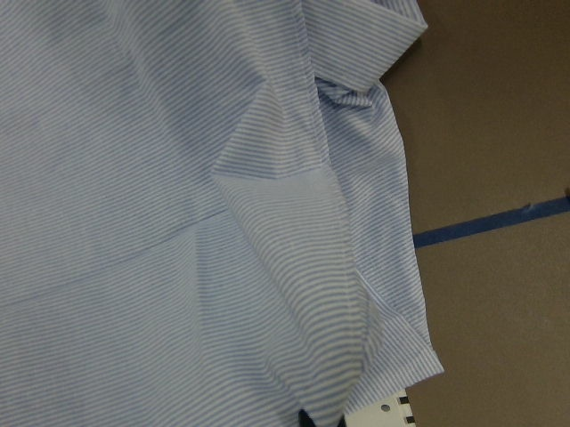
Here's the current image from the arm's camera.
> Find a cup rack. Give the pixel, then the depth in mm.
I don't see any cup rack in this image.
> Let me know whether the cloth at pixel (178, 178) is farther from the camera than 100 mm.
Yes.
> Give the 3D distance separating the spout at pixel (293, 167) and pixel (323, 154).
I'd need a view that shows the spout, and this one doesn't.
